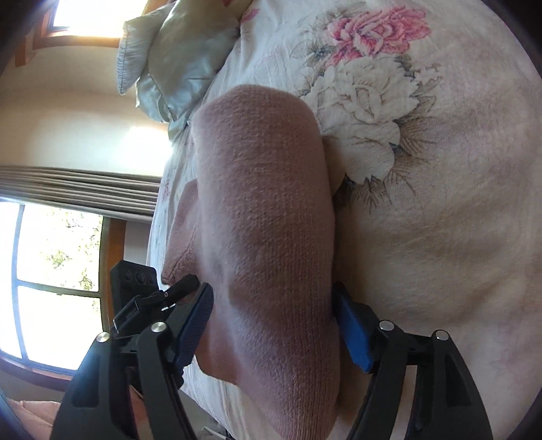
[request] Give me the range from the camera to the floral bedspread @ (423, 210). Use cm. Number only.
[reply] 9.2
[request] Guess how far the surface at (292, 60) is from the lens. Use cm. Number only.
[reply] 18.9
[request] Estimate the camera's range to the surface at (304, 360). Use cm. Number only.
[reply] 9.5
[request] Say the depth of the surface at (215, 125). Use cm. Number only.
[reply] 11.7
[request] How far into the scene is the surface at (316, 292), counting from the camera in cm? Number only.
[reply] 10.0
